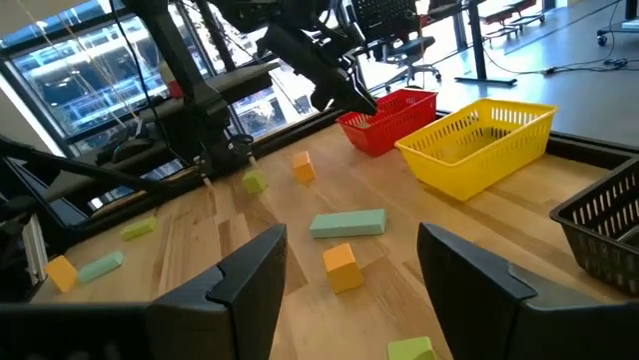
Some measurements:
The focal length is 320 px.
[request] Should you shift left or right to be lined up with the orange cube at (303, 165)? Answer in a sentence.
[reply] To bring the tool in line with the orange cube at (303, 165), nudge it left.
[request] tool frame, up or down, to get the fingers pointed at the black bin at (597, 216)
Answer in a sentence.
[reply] In the gripper frame, the vertical direction toward the black bin at (597, 216) is down.
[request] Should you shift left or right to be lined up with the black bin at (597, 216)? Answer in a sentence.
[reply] To bring the tool in line with the black bin at (597, 216), nudge it right.
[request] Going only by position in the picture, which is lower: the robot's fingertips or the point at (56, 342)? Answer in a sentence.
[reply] The point at (56, 342) is lower in the picture.
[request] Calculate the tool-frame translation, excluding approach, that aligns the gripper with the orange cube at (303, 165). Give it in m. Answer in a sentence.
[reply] The alignment correction needed for the orange cube at (303, 165) in the tool frame is 0.049 m to the left and 0.108 m down.
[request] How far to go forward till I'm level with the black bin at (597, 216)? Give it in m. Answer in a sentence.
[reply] Counting only the direction the gripper points, the black bin at (597, 216) is ahead of the jaw tips by 0.127 m.
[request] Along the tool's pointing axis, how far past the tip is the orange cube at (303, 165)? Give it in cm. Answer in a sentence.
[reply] Counting only the direction the gripper points, the orange cube at (303, 165) is ahead of the jaw tips by 41.5 cm.
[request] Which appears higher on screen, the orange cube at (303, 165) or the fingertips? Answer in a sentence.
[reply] The orange cube at (303, 165) is higher in the photo.
